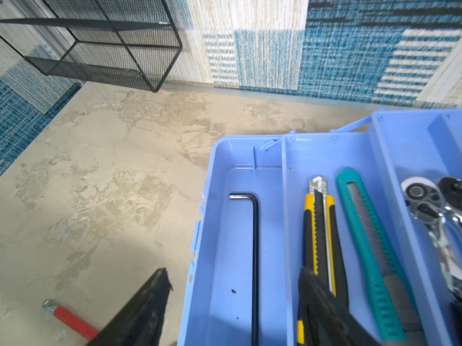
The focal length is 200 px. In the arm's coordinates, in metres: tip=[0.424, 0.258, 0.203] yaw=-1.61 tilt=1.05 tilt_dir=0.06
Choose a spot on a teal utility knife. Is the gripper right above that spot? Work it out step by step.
Teal utility knife: at (389, 290)
Spot straight below the gripper: (256, 296)
Offset right in the image ~ 0.113 m
Offset up in the image ~ 0.000 m
Image right, in the arm's axes = (cos(yaw), sin(yaw)) = (cos(-1.61), sin(-1.61)) = (-0.039, -0.999)
Image up, in the arm's axes = (-sin(yaw), cos(yaw)) = (0.999, -0.039)
Move = offset right * image right + offset up * image up = 0.113 * (-0.039, -0.999) + 0.000 * (0.999, -0.039) = (-0.004, -0.113) m
New position = tip + move = (0.424, 0.258) + (-0.004, -0.113) = (0.420, 0.145) m
Length of the move = sqrt((-0.004)**2 + (-0.113)**2) = 0.113 m
Lined up (within 0.02 m)? 0.113 >= 0.02, so no
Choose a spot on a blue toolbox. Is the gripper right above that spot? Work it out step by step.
Blue toolbox: at (426, 165)
Spot straight below the gripper: (256, 296)
Offset right in the image ~ 0.171 m
Offset up in the image ~ 0.093 m
Image right, in the arm's axes = (cos(yaw), sin(yaw)) = (cos(-1.61), sin(-1.61)) = (-0.039, -0.999)
Image up, in the arm's axes = (-sin(yaw), cos(yaw)) = (0.999, -0.039)
Move = offset right * image right + offset up * image up = 0.171 * (-0.039, -0.999) + 0.093 * (0.999, -0.039) = (0.086, -0.174) m
New position = tip + move = (0.424, 0.258) + (0.086, -0.174) = (0.510, 0.084) m
Length of the move = sqrt(0.086**2 + (-0.174)**2) = 0.194 m
Lined up (within 0.02 m)? 0.194 >= 0.02, so no
